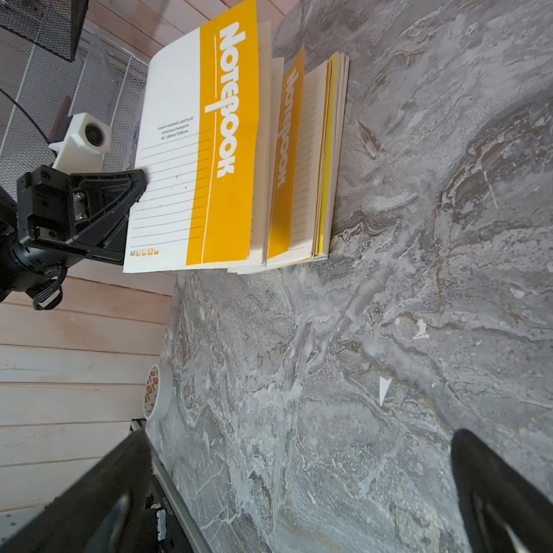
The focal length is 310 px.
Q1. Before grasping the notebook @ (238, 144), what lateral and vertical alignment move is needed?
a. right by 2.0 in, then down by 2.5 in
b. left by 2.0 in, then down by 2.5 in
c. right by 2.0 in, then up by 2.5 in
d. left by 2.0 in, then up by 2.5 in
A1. d

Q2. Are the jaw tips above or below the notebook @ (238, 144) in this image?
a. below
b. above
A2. a

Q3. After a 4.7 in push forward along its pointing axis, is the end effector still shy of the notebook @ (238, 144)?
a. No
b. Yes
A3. b

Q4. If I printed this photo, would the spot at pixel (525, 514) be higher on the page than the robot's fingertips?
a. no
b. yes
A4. a

